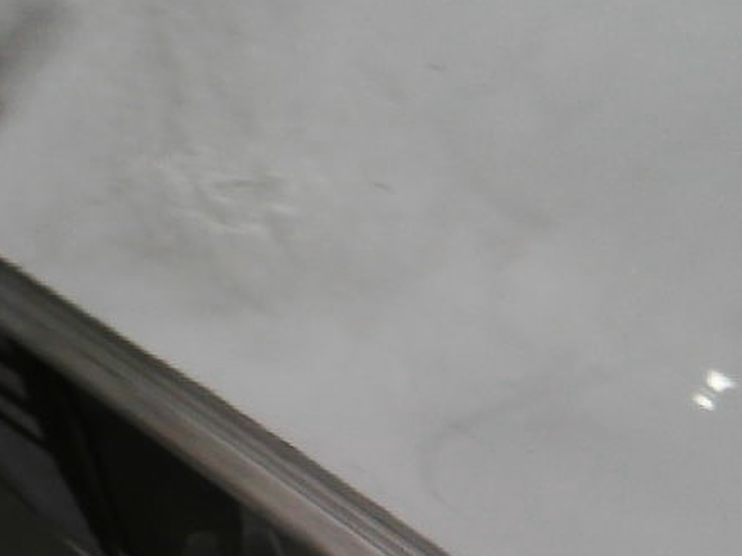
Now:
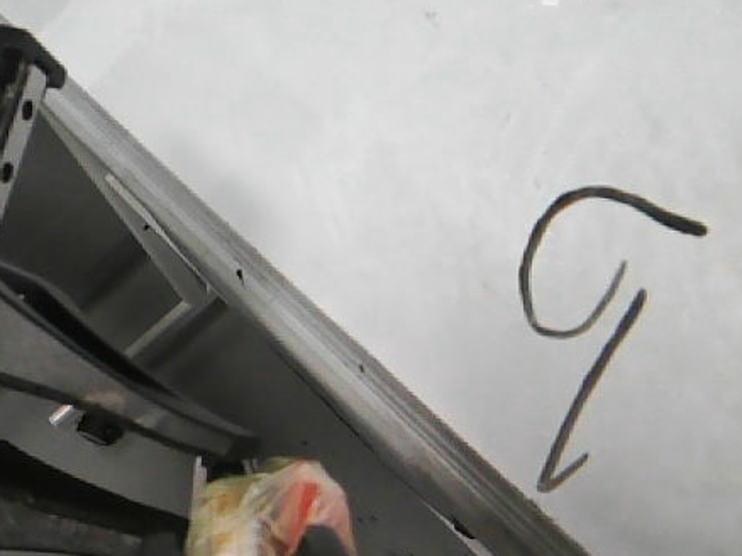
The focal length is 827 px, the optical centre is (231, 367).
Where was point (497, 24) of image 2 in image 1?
out of view
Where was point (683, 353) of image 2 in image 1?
[95, 93]
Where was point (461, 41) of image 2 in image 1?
out of view
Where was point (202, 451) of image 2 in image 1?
moved
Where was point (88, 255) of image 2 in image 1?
out of view
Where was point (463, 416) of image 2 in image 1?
out of view
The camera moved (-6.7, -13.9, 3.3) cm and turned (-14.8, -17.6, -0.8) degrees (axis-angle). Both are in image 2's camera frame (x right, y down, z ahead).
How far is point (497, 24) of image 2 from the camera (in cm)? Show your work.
In image 1: out of view, so can't triangulate
Depth by eye ~ 20.4 cm
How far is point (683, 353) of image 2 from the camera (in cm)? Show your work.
In image 1: (95, 93)
Lens distortion: small
Corrected for the turn = (95, 93) rotated by (14.8, 17.6, 0.8) degrees = (358, -173)
Disparity in y = -173 - 353 = -526 px
Pixels from centre = -173 - 367 = -540 px
Depth = (focal length * move down - pixels from centre * move ahead) / disparity = (827 * (-13.9) - (-540) * 3.3) / (-526) = (-11495.3 - (-1782)) / (-526) = -9713.3 / (-526) = 18.5 cm
